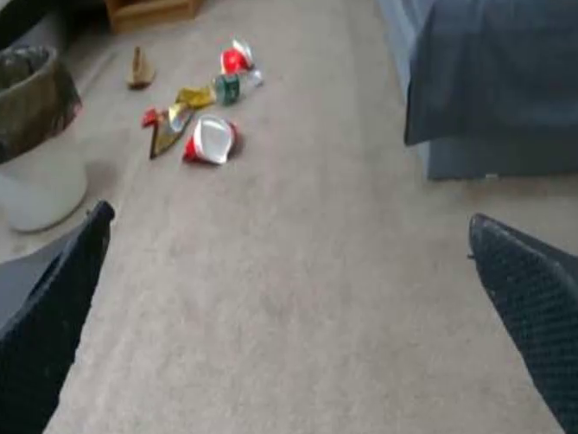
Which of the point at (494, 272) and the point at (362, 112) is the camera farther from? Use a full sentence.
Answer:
Of the point at (494, 272) and the point at (362, 112), the more remote from the camera is the point at (362, 112).
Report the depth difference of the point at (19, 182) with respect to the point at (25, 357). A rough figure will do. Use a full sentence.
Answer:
Relative to the point at (25, 357), the point at (19, 182) is further back by 80 cm.
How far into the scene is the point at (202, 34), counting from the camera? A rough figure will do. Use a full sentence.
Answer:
In camera coordinates, the point at (202, 34) has a depth of 171 cm.
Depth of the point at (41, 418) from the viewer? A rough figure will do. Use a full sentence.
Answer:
The range from the camera to the point at (41, 418) is 8 cm.
